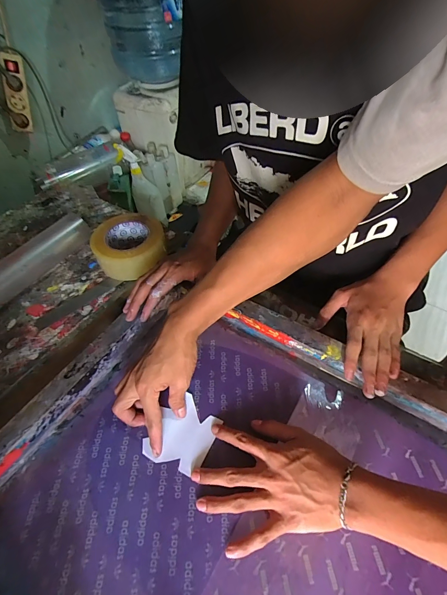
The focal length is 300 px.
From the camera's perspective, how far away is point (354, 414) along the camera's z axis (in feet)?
1.281

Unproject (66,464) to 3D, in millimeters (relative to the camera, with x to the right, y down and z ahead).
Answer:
(-187, 200, 347)

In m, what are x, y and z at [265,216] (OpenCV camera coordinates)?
(0.045, -0.087, 0.324)

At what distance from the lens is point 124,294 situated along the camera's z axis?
51.3 centimetres

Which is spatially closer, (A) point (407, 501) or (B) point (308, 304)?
(A) point (407, 501)

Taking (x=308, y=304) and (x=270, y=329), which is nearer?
(x=270, y=329)

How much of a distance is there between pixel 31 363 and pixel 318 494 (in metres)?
0.410

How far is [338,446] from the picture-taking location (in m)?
0.366

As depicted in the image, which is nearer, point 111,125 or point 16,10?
point 16,10

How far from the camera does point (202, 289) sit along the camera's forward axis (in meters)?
0.341

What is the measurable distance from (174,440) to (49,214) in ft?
1.750

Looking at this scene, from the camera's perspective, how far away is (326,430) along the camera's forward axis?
380 mm

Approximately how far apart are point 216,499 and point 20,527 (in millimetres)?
209

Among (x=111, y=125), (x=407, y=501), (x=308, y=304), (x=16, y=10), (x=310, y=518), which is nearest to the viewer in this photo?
(x=407, y=501)

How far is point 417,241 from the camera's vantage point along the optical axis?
0.437 meters

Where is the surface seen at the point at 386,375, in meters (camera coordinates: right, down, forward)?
(0.200, 0.096, 0.374)

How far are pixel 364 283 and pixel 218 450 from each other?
0.312m

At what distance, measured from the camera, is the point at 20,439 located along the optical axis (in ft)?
1.076

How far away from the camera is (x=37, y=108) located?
0.765 meters

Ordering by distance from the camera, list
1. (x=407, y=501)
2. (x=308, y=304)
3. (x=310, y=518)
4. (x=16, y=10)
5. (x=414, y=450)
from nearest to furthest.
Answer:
(x=407, y=501) < (x=310, y=518) < (x=414, y=450) < (x=308, y=304) < (x=16, y=10)

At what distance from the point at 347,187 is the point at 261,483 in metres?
0.317

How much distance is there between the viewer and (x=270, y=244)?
32.1 cm

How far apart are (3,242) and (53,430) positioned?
0.407 meters
